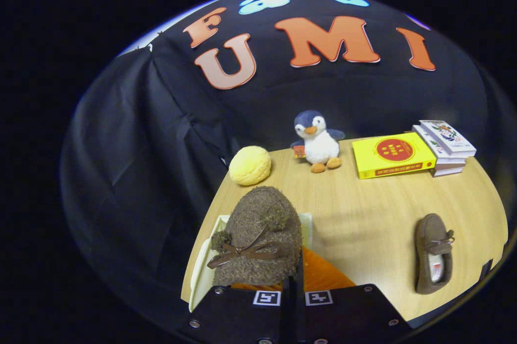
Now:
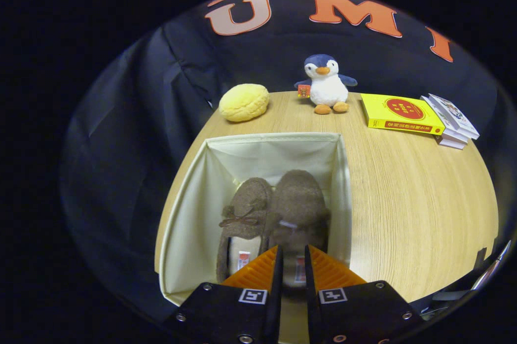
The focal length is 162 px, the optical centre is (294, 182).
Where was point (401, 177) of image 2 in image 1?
[392, 224]
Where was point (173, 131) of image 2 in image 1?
[193, 187]
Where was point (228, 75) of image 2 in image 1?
[235, 130]
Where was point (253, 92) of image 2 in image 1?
[255, 159]
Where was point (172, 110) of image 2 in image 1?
[188, 168]
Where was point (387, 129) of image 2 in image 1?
[378, 177]
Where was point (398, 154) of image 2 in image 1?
[389, 200]
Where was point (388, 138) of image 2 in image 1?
[379, 186]
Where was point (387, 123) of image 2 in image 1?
[377, 172]
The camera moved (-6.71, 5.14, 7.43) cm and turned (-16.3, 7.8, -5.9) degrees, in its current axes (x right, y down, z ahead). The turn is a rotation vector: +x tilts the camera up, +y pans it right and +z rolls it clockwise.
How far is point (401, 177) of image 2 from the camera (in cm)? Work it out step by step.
Match in image 1: (392, 224)
Lens distortion: too large to triangulate
Depth by eye ~ 32.9 cm
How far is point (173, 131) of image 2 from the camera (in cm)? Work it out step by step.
Match in image 1: (193, 187)
Lens distortion: too large to triangulate
Depth by eye ~ 63.9 cm
